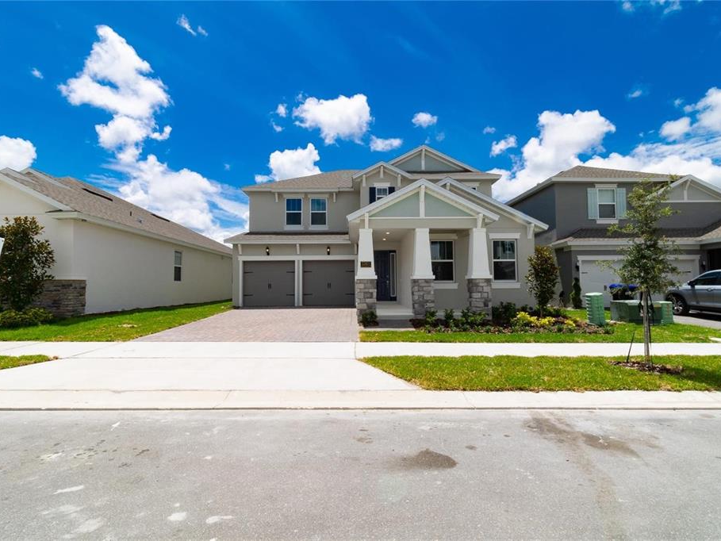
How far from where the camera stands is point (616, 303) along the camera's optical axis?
44.9 ft

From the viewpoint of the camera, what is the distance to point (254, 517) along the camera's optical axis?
2780 mm

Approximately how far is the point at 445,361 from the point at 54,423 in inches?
244

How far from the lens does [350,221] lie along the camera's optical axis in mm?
12869

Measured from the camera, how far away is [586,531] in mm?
2624

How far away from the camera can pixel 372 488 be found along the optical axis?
3195 millimetres

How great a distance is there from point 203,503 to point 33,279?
47.2 feet

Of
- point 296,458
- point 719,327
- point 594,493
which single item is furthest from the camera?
point 719,327

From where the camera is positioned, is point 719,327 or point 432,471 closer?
point 432,471

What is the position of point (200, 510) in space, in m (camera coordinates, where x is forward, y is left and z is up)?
(2.87, 1.24, -1.86)

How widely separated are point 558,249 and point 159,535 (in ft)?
65.0

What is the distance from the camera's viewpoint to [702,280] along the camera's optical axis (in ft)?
46.1

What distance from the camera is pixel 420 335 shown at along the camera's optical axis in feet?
33.7

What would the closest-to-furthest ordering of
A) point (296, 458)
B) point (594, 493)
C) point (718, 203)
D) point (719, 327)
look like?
point (594, 493)
point (296, 458)
point (719, 327)
point (718, 203)

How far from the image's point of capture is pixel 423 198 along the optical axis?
1273 cm

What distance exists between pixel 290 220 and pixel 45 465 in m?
17.4

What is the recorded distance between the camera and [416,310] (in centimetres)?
1267

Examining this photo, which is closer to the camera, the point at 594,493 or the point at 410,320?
the point at 594,493

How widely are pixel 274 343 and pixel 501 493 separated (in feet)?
23.4

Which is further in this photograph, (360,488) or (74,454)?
(74,454)

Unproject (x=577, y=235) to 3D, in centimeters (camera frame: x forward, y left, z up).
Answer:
(1831, -1083, 172)

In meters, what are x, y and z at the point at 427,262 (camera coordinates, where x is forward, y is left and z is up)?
(12.67, -2.30, 0.29)

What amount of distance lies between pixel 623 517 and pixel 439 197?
11.0 metres
